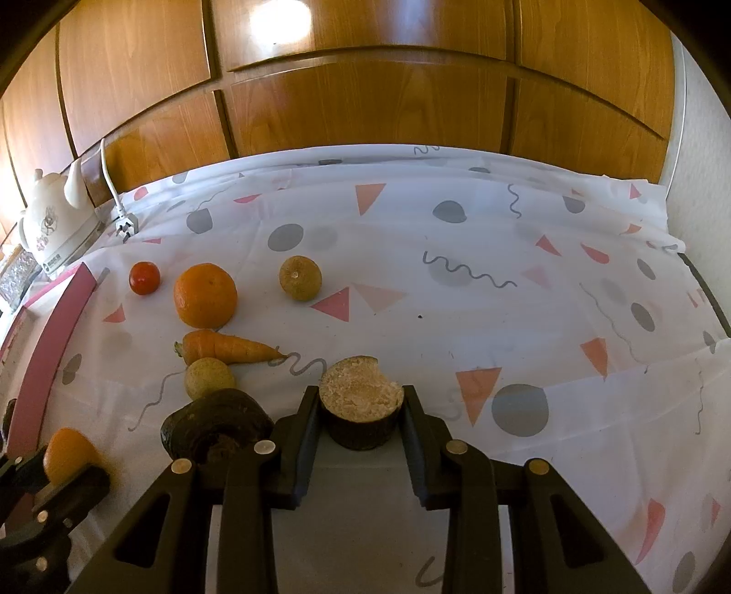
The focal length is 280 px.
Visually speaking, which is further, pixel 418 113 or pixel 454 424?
pixel 418 113

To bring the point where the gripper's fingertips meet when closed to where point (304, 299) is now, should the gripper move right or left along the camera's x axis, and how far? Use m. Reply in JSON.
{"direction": "left", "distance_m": 0.034}

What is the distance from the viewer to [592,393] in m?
0.109

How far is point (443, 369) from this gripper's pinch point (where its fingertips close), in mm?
42

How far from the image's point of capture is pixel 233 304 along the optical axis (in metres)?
0.155

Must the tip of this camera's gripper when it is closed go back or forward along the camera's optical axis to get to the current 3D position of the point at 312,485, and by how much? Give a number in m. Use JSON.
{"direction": "back", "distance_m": 0.031}

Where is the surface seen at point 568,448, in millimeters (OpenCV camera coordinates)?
(98, 60, 94)

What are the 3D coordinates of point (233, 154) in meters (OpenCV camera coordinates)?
(-0.180, -0.235, 0.325)

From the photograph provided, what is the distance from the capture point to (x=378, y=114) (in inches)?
11.26

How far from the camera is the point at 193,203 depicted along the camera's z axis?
0.290 metres

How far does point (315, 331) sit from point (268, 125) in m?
0.317

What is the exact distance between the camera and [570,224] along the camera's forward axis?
0.666 ft

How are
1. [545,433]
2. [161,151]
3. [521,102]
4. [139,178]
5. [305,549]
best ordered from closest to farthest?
1. [305,549]
2. [545,433]
3. [521,102]
4. [161,151]
5. [139,178]

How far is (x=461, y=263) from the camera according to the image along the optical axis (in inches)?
7.16

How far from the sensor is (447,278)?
6.83 inches

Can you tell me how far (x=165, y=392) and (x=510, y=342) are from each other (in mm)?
193

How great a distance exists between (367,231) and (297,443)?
0.169 metres

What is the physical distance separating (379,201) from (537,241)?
139mm

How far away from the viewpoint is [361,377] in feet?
0.360

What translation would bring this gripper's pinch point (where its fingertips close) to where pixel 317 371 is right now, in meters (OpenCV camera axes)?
(-0.021, -0.011, 0.006)

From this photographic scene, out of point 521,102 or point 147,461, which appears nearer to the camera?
point 147,461

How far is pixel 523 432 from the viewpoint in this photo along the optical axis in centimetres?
10.4

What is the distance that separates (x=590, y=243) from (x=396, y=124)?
0.267 meters

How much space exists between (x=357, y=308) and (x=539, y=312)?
0.115 meters

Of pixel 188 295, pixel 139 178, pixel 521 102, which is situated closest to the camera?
pixel 188 295

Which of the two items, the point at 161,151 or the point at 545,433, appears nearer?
the point at 545,433

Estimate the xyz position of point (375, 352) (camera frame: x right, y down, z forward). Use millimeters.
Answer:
(8, 17, 141)
